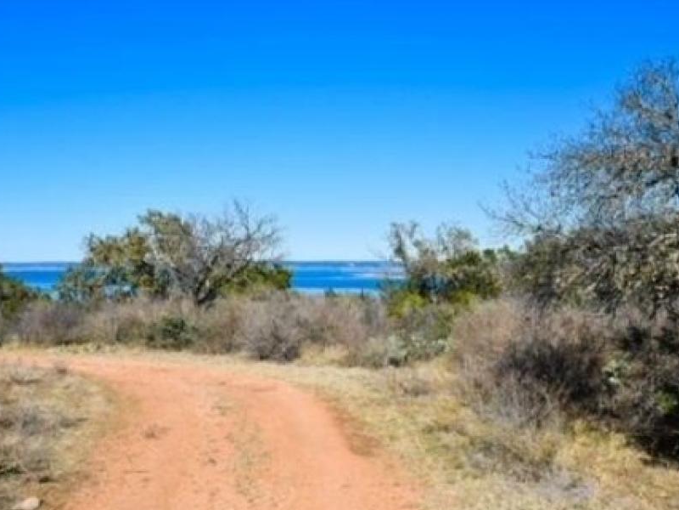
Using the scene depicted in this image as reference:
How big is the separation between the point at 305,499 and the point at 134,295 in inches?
1051

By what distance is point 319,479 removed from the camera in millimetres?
10337

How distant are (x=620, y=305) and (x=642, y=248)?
1.31m

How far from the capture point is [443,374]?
18.5 meters

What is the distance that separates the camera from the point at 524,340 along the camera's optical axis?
16038 mm

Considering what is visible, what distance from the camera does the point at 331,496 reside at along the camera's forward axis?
31.6ft

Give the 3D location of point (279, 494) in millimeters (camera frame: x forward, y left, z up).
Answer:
(9671, 689, -2749)

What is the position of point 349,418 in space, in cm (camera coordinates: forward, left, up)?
(1438, -17, -279)

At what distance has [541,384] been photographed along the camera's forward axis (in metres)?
14.6

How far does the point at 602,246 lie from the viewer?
1322 cm

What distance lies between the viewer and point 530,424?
12679 millimetres

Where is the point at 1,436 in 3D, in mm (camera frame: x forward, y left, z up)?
(11812, 4756, -2549)

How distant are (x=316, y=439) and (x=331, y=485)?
2.56 meters

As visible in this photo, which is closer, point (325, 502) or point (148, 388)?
point (325, 502)

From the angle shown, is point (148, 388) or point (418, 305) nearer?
point (148, 388)

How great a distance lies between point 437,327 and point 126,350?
987 centimetres

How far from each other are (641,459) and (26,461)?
27.1 ft

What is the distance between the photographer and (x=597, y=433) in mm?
13026

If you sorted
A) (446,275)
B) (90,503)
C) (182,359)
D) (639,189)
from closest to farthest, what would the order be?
(90,503), (639,189), (182,359), (446,275)

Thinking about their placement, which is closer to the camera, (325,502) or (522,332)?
(325,502)

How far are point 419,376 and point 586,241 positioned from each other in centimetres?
615

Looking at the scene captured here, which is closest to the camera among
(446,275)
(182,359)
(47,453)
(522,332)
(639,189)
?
(47,453)

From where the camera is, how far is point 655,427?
1283 cm
